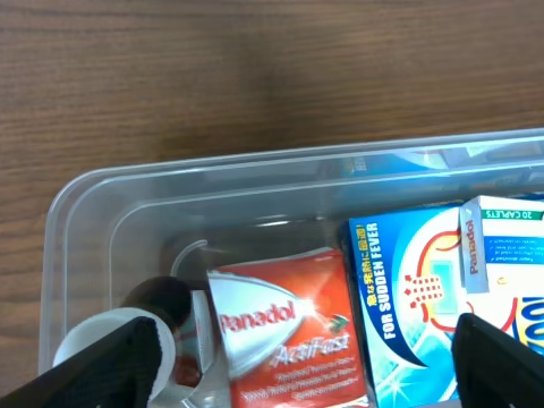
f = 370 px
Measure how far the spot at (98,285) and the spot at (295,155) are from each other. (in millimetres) They're about 90 mm apart.
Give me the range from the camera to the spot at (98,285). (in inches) It's roughly 5.6 in from the lens.
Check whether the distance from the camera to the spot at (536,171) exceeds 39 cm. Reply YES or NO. NO
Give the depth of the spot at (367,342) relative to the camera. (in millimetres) Roughly 187 mm from the viewpoint.
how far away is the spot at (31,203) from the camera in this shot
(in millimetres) About 232 mm from the camera.
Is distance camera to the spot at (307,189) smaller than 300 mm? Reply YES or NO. YES
